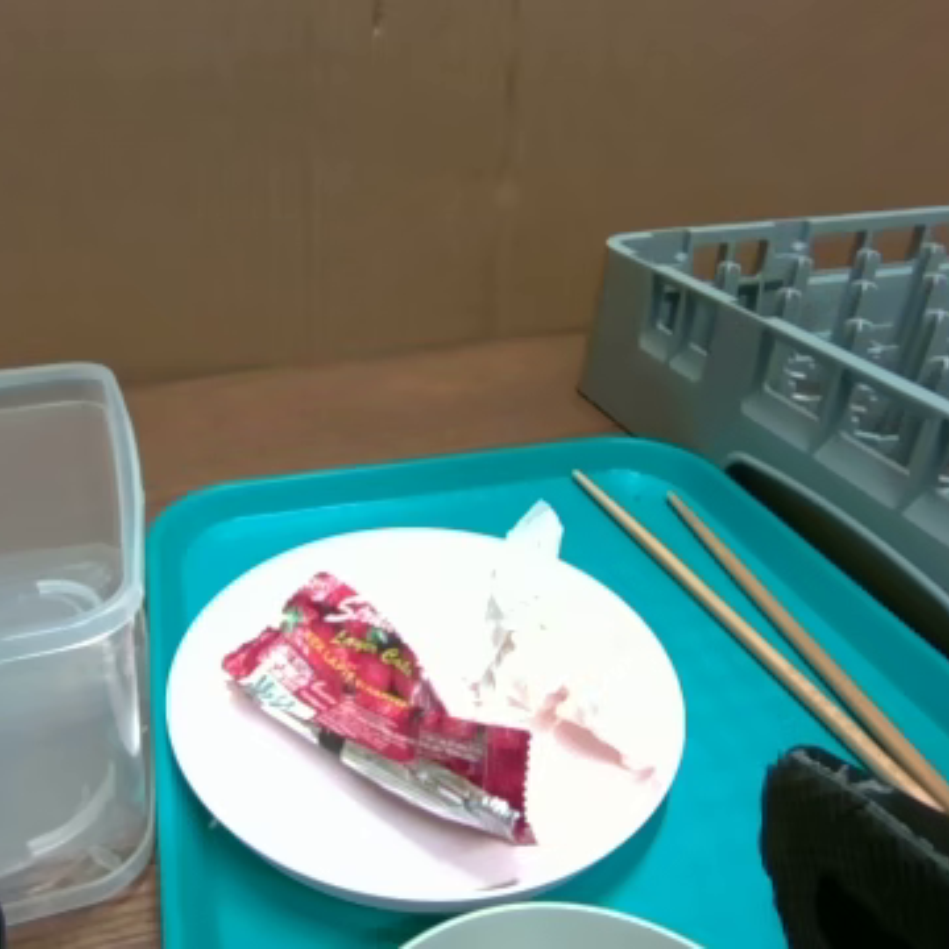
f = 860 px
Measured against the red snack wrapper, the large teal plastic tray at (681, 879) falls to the right in the image.
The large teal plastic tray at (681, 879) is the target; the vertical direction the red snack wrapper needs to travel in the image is down.
